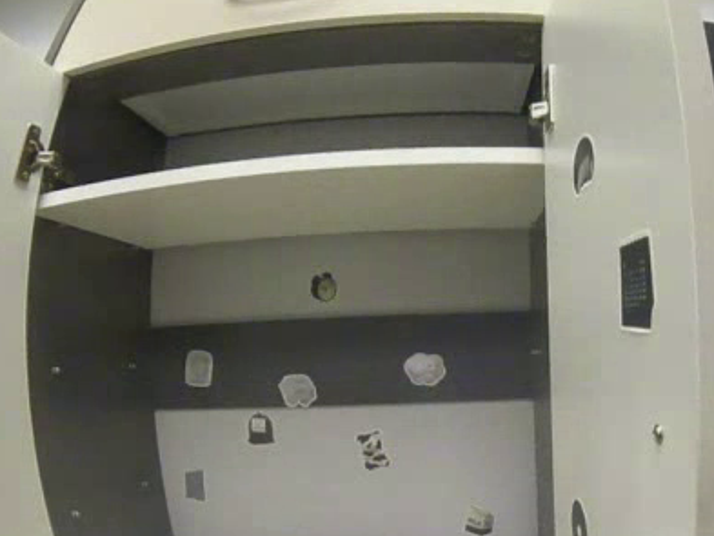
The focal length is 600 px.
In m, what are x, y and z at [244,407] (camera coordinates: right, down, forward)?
(-0.162, 0.206, 0.772)

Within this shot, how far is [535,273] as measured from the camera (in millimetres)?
705

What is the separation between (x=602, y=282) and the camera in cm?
29.7

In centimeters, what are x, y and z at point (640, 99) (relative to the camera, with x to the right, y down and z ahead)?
(11.9, -9.3, 23.2)

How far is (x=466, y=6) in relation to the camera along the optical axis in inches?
19.80

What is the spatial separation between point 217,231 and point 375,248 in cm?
21.6

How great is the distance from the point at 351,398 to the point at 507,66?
51.0 cm

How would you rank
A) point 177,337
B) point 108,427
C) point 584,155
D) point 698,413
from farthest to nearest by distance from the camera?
point 177,337, point 108,427, point 584,155, point 698,413

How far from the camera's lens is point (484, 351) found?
0.755 meters

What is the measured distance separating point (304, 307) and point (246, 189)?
0.275m

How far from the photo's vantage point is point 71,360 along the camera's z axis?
593 mm

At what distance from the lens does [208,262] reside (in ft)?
2.654

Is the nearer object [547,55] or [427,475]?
[547,55]

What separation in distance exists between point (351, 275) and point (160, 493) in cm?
43.8

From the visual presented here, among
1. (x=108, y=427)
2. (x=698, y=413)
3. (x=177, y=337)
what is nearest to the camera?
(x=698, y=413)

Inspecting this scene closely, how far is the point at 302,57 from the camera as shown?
0.598m

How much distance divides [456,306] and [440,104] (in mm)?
308

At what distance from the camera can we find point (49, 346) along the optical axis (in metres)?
0.553

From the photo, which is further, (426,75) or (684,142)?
(426,75)

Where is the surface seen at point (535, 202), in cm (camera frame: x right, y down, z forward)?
(19.4, -8.7, 63.0)

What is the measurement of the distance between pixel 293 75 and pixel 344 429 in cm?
51.1

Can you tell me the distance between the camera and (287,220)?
2.283 feet

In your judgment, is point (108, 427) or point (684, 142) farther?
point (108, 427)
